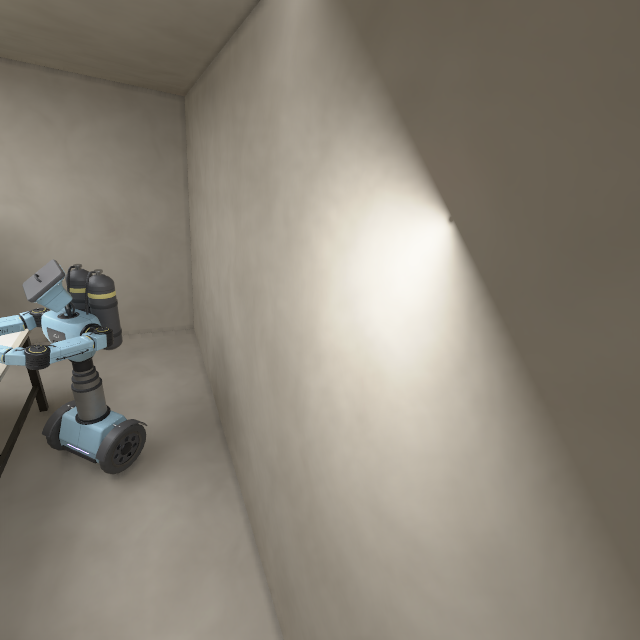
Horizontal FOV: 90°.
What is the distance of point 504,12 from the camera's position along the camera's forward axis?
393 mm

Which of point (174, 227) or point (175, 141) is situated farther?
point (174, 227)

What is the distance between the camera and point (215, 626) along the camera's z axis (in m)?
1.543

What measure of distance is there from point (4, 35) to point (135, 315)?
2509 mm

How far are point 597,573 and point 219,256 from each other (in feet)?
7.246

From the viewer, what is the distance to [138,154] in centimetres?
317.5

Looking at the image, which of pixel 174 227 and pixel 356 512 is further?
pixel 174 227

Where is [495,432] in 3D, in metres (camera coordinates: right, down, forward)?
(0.246, 0.158, 0.450)

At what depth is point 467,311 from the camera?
18.69 inches

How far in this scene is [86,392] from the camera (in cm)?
201.1

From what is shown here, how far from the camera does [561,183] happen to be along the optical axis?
35.4cm

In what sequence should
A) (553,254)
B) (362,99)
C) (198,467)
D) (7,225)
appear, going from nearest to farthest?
(553,254), (362,99), (198,467), (7,225)

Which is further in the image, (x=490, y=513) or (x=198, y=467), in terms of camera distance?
(x=198, y=467)

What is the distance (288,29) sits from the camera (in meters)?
0.938

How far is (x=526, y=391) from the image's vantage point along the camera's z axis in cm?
40.7

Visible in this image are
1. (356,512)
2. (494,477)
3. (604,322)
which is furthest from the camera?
(356,512)

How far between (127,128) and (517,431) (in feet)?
12.786

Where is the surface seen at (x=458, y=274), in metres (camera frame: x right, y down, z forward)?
(0.209, -0.068, 0.483)

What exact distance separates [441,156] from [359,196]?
0.734ft

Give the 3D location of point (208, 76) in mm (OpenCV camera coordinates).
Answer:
(-704, -1537, 2027)

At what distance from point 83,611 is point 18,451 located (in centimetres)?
131.6

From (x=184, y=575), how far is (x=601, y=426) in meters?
2.122

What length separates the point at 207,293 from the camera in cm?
284.7
